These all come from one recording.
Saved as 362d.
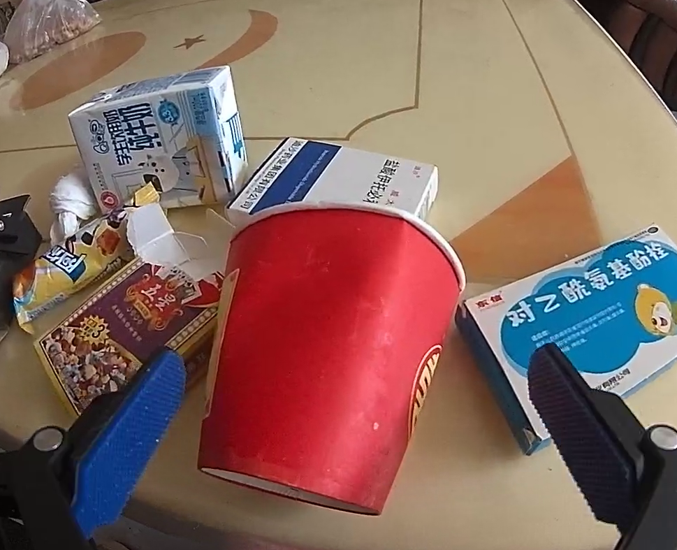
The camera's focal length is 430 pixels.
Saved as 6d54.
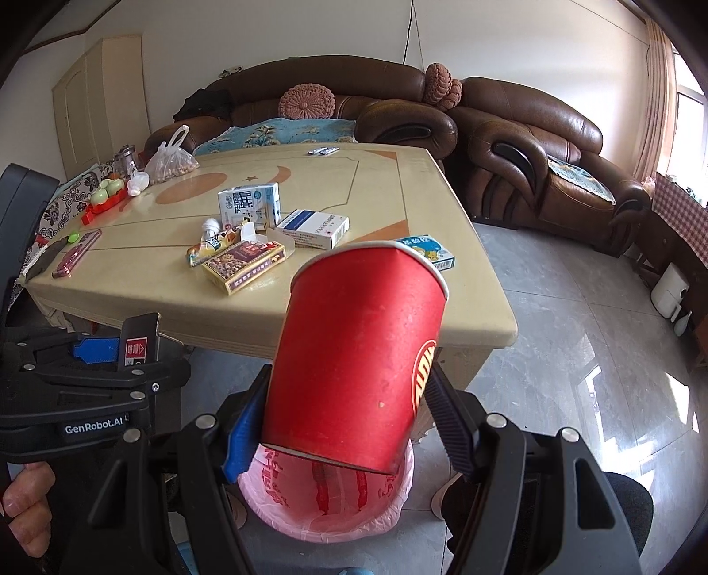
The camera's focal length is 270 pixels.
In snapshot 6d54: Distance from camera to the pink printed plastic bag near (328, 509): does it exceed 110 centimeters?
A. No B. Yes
A
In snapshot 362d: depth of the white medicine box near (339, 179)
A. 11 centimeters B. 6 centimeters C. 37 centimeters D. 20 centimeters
D
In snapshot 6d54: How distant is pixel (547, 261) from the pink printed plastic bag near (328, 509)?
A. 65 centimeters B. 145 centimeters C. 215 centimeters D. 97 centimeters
B
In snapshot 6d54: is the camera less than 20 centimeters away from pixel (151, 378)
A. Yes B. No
A
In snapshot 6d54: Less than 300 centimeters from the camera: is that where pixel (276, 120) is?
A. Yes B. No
A
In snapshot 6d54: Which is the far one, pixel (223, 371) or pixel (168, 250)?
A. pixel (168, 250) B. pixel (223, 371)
B
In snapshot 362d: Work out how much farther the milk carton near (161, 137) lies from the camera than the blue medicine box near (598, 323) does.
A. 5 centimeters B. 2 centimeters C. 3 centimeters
A
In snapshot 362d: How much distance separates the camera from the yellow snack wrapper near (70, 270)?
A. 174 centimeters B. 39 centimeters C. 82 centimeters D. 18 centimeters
D
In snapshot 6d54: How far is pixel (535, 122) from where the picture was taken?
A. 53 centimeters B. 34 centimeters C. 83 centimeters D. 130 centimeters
D
